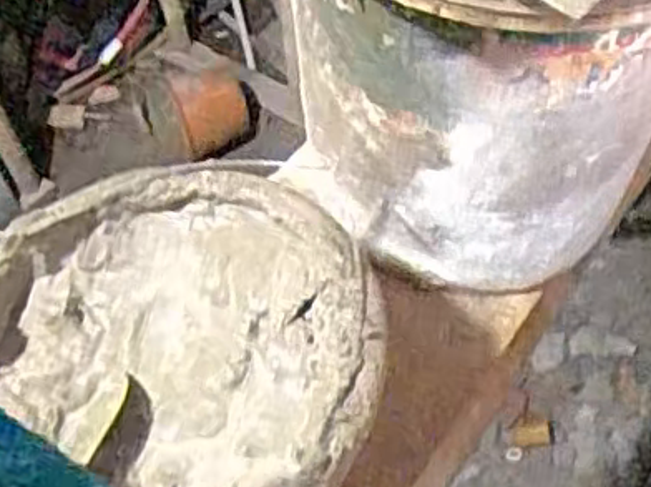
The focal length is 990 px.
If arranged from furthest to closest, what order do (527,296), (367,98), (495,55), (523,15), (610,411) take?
(610,411), (527,296), (367,98), (495,55), (523,15)

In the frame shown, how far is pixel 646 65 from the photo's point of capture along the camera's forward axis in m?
0.544

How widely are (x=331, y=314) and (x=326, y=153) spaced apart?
15.9 centimetres

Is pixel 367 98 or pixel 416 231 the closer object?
pixel 367 98

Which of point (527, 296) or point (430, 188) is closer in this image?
point (430, 188)

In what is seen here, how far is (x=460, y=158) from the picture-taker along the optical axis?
61.2 centimetres

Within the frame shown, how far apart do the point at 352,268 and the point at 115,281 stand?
0.478 feet

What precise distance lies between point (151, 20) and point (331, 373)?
2026mm

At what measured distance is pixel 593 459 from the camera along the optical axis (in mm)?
2080

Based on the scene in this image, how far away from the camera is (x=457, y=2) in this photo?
1.546ft

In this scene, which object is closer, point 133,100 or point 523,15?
point 523,15

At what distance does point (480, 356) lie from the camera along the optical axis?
758 mm

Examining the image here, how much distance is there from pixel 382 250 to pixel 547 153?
0.187 meters

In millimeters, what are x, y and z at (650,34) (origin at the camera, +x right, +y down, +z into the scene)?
(174, -112, 510)

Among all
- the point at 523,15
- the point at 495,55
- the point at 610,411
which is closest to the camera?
the point at 523,15

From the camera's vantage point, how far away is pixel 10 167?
223.3cm

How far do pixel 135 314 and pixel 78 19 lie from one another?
199.5cm

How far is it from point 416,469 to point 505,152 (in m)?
0.253

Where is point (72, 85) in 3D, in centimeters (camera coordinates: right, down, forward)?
(-62.2, -39.6, 255.2)

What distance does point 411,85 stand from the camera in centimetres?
56.5

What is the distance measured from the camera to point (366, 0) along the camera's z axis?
517 mm

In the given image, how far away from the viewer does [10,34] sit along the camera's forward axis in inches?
97.53

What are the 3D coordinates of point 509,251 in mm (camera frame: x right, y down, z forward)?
(131, 6, 704)
